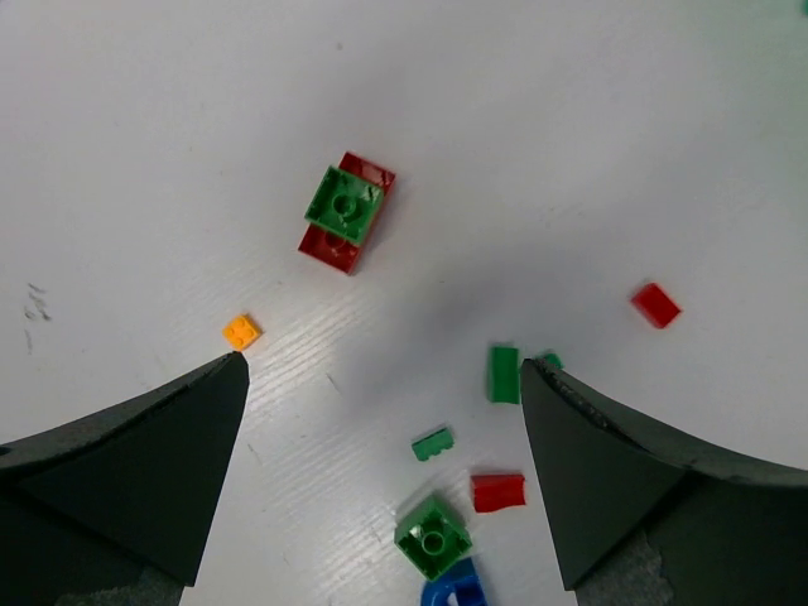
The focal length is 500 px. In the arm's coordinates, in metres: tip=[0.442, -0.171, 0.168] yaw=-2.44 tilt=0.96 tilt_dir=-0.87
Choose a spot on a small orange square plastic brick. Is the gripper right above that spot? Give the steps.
Small orange square plastic brick: pixel (243, 331)
Where the gripper would land: (394, 354)
Error right in the picture ≈ -0.090 m
Error up in the picture ≈ 0.013 m
Picture right, in the arm's axes = (cos(yaw), sin(yaw)) = (cos(-2.44), sin(-2.44)) = (-0.764, -0.645)
Picture up, in the arm's axes = (-sin(yaw), cos(yaw)) = (0.645, -0.764)
Move = error right × picture right + error up × picture up = -0.090 × (-0.764, -0.645) + 0.013 × (0.645, -0.764) = (0.077, 0.048) m
New position = tip + move = (0.442, -0.171) + (0.077, 0.048) = (0.519, -0.123) m
Distance to move = √(0.077² + 0.048²) = 0.091 m
Lined up (within 0.02 m)? 0.091 ≥ 0.02, so no
